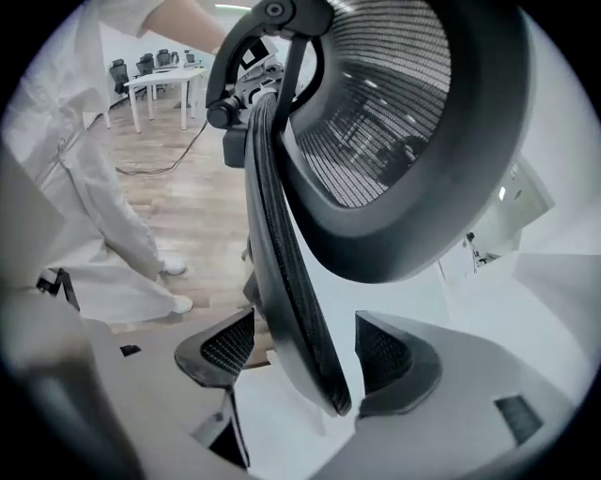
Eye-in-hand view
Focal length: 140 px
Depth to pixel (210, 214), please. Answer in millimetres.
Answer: 1034 mm
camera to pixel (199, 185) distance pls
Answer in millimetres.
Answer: 1084 mm
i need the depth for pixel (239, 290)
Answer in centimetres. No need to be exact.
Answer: 90 cm
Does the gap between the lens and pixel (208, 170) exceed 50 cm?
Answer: yes
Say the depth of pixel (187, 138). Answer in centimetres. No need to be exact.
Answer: 123 cm
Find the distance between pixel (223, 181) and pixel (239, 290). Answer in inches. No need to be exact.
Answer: 40 in
